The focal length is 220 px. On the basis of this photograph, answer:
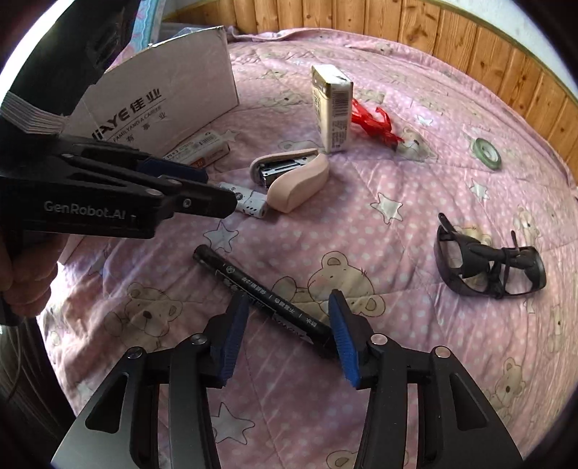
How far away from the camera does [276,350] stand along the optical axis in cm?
11.7

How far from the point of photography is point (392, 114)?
0.233 meters

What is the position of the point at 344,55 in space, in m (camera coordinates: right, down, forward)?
(0.133, -0.420, 0.366)

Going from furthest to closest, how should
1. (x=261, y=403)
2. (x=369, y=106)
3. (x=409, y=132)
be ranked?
(x=369, y=106) > (x=409, y=132) > (x=261, y=403)

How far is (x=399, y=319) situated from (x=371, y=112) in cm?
24.2

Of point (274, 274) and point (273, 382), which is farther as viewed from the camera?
point (274, 274)

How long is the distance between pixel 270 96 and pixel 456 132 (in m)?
0.272

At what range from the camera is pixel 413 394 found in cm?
9.3

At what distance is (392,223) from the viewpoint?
154mm

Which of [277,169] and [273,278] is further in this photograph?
[277,169]

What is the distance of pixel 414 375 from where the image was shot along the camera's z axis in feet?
0.202

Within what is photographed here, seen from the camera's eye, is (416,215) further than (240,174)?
No

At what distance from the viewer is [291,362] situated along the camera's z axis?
11.3 centimetres

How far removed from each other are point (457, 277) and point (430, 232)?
0.160ft

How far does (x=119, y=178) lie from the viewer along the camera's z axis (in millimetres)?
78

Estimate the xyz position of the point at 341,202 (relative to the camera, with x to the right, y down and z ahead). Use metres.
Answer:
(0.042, -0.028, 0.166)

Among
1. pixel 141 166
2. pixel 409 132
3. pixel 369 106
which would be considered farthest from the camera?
pixel 369 106

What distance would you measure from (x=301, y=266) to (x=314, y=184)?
0.202 feet

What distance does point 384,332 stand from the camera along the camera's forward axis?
0.383 ft

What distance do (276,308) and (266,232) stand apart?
5.7 centimetres

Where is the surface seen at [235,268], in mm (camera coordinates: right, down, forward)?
(-32, 18, 138)

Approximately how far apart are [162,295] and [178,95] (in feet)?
0.689

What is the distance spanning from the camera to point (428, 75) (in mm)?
328
